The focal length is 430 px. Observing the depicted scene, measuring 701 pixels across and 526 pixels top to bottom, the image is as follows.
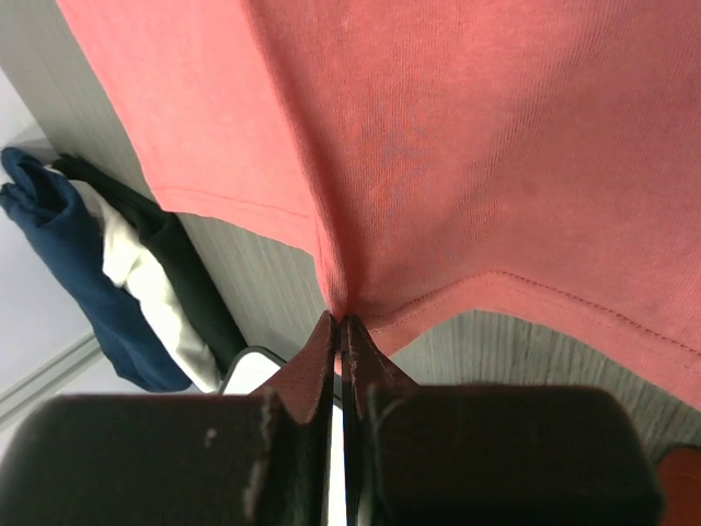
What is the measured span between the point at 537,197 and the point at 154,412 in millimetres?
125

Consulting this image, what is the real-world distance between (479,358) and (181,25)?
0.205m

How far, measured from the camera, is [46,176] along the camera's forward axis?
40.0 centimetres

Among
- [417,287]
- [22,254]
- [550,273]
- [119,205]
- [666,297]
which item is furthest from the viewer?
[22,254]

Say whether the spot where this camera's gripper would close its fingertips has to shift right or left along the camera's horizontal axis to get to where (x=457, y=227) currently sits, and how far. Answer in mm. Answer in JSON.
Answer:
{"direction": "right", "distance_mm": 41}

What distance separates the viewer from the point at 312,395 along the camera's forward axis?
0.077 metres

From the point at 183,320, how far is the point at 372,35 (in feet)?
1.174

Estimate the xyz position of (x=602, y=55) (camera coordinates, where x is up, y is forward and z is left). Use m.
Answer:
(0.048, 0.097, -0.057)

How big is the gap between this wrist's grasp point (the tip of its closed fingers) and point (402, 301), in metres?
0.040

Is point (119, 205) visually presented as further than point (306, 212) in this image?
Yes

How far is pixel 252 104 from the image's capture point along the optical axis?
196mm

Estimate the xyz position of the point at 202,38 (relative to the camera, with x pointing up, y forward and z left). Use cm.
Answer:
(10.1, 19.0, 6.7)

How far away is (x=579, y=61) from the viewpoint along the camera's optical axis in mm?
101

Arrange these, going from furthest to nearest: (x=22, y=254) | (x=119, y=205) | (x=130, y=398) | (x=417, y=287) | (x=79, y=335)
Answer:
(x=79, y=335), (x=22, y=254), (x=119, y=205), (x=417, y=287), (x=130, y=398)

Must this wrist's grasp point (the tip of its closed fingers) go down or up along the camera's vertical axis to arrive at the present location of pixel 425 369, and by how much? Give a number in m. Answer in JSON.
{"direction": "down", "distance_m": 0.039}

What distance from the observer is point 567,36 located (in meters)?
0.099

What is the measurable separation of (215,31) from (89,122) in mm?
247

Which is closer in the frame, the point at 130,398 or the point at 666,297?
the point at 130,398

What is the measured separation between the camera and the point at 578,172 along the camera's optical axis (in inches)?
4.63

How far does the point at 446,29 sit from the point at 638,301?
0.097 metres

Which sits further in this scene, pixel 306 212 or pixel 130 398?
pixel 306 212

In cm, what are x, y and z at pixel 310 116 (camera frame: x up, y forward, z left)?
(5.9, 16.9, 1.6)

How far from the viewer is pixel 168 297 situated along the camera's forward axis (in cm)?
40.6

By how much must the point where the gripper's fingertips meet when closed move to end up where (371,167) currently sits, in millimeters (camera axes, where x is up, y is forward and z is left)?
(55, 14, -11)

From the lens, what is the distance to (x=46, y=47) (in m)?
0.325

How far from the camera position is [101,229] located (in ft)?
1.256

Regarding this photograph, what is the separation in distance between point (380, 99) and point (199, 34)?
100mm
